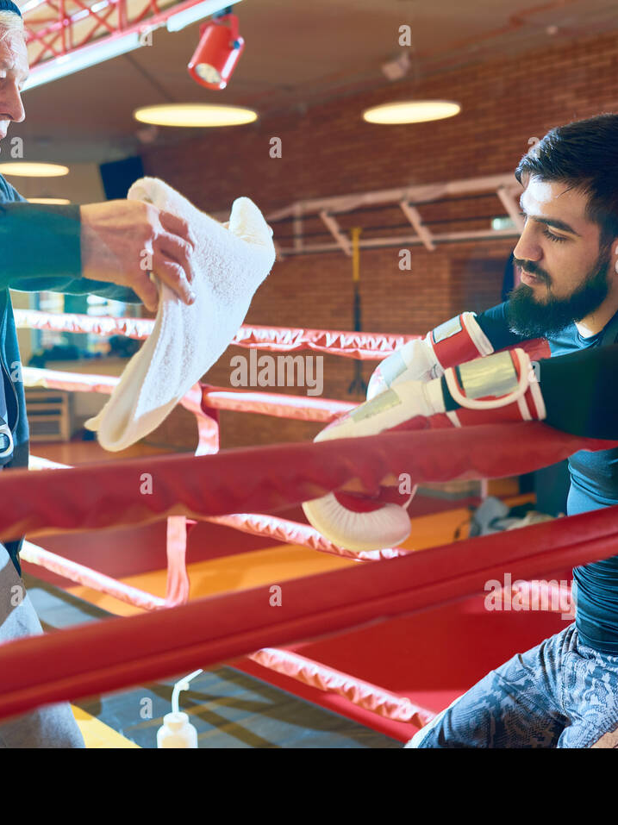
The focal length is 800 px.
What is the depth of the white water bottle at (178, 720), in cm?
218.2
